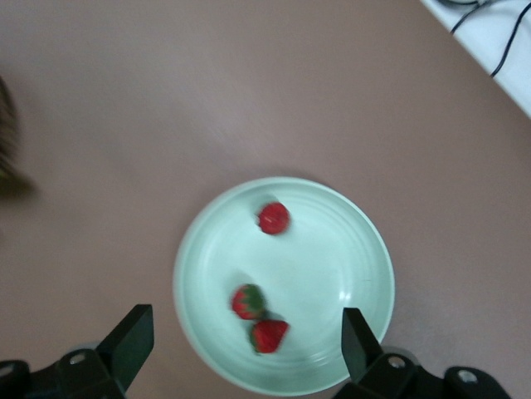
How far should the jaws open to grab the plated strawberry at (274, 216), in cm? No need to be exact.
Roughly 3 cm
